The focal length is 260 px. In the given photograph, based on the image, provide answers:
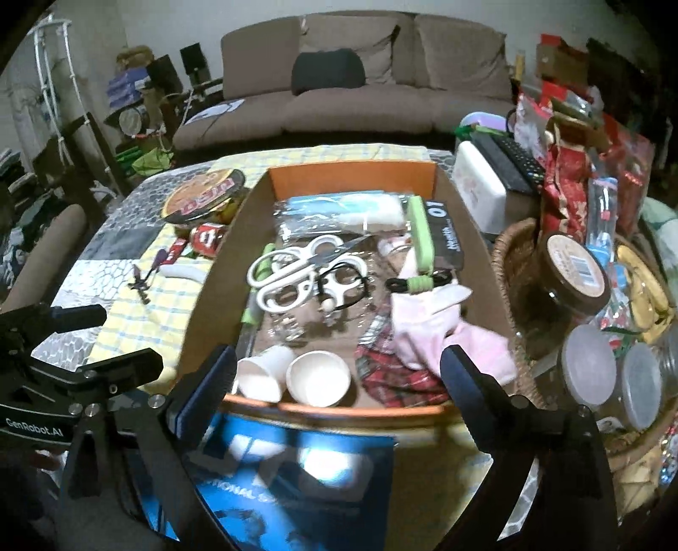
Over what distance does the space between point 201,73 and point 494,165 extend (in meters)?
1.98

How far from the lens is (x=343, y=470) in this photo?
0.14 meters

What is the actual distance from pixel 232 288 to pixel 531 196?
14.56 inches

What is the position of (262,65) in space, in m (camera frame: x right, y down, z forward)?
(-0.436, -1.218, 1.134)

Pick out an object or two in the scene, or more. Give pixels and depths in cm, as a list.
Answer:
- remote (517,161): 28.5 cm
- wicker basket (517,237): 26.2 cm
- sofa (360,85): 108.0 cm
- orange cardboard box (352,178): 33.7 cm
- white case (483,182): 30.0 cm

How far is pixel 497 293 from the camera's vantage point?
180mm

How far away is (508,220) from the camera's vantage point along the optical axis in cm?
29.5

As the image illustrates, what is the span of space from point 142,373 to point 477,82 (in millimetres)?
1646

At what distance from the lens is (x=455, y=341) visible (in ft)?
0.55

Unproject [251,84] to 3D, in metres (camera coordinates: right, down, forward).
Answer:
(-0.520, -1.145, 1.217)

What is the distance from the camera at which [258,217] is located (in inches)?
12.60

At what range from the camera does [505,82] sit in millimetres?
938

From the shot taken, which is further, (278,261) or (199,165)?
(199,165)

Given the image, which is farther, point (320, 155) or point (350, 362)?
point (320, 155)

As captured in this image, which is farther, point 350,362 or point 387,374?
point 350,362

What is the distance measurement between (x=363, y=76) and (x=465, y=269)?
4.303 ft

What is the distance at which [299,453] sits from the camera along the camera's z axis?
0.15 meters

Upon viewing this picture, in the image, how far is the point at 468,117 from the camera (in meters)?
0.42
